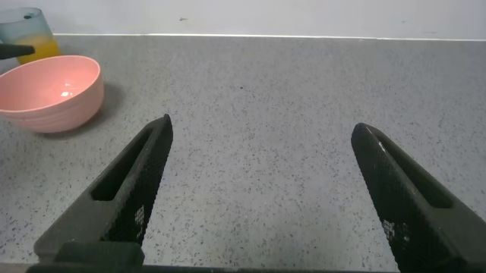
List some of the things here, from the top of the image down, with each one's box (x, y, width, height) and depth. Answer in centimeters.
- glass cup: [0, 8, 60, 56]; 44.0 cm
- pink bowl: [0, 55, 104, 78]; 40.5 cm

